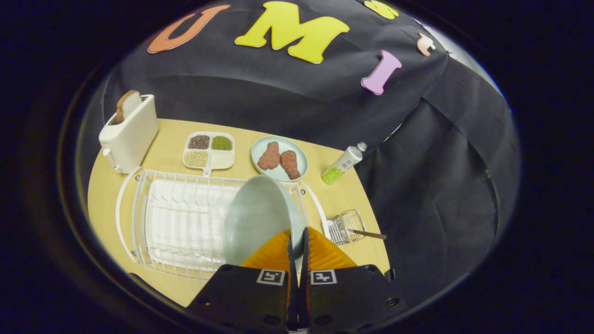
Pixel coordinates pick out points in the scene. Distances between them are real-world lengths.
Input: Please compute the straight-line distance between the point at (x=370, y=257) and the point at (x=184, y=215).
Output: Roughly 59.5 centimeters.
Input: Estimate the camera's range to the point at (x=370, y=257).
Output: Somewhere near 40.4 centimeters.
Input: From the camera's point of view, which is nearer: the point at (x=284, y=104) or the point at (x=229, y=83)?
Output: Pretty sure it's the point at (x=229, y=83).
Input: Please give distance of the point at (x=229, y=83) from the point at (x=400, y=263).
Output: Around 151.6 centimeters, point to point.
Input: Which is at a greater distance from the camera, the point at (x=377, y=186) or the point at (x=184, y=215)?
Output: The farther one is the point at (x=377, y=186).
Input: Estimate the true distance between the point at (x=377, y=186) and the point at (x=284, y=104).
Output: Close to 84.6 centimeters.
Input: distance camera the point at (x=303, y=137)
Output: 76.3 centimeters from the camera.
